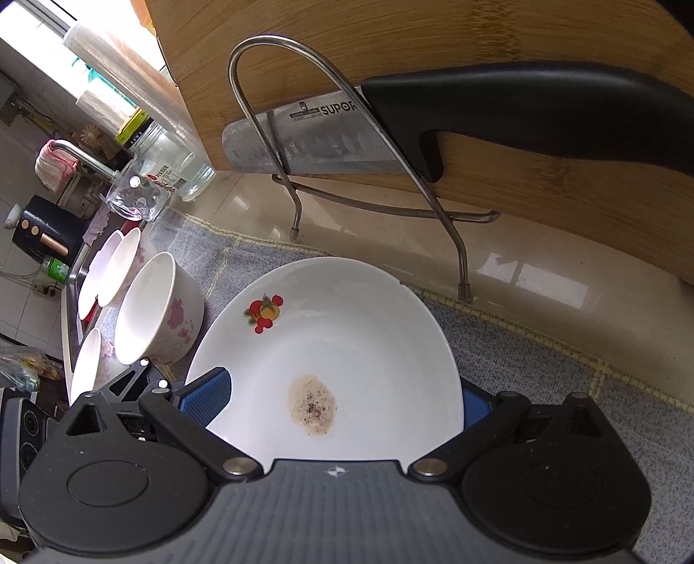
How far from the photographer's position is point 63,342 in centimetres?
59.5

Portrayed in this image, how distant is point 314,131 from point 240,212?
19.6cm

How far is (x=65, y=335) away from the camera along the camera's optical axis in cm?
61.0

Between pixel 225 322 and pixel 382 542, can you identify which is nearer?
pixel 382 542

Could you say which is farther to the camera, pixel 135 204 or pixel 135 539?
pixel 135 204

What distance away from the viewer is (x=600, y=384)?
4.26 inches

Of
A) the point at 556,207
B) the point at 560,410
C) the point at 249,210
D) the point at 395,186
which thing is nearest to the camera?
the point at 560,410

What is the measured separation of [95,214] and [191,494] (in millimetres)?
1335

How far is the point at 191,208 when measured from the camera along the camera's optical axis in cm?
39.9

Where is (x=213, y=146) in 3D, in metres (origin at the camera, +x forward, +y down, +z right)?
(0.242, -0.129, -0.105)

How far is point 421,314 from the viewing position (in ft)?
0.452

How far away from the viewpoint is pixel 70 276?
0.837m

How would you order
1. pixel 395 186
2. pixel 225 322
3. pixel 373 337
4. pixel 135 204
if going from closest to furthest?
pixel 395 186
pixel 373 337
pixel 225 322
pixel 135 204

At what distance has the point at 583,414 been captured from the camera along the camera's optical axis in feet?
0.222

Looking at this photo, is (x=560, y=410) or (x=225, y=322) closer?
(x=560, y=410)

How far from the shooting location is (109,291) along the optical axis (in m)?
0.330

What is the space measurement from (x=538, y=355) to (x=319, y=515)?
0.133m

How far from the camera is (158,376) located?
0.215m

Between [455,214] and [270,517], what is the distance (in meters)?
0.140

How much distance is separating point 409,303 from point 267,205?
20.1cm

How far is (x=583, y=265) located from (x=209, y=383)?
18.6cm

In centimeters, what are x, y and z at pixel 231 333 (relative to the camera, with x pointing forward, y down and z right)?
(21.2, 2.4, -7.1)

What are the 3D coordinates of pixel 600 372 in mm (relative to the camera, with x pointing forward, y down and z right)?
(110, 35, 123)
